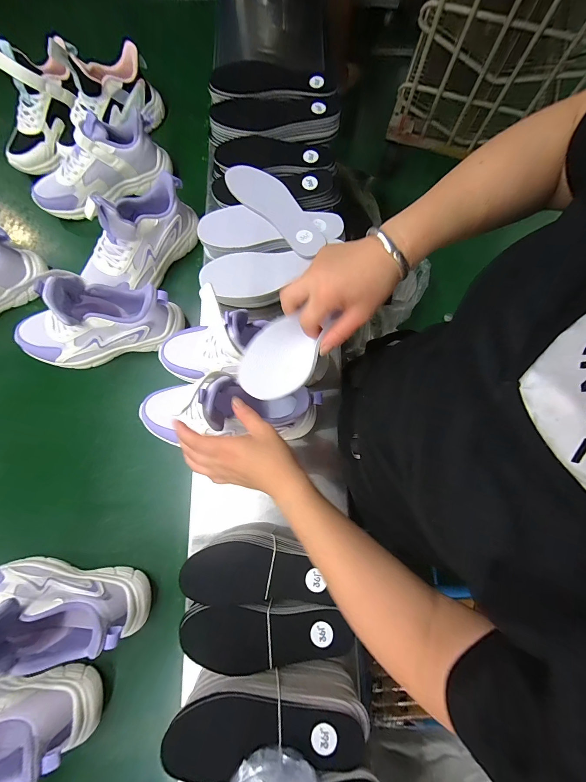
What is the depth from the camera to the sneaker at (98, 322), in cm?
45.4
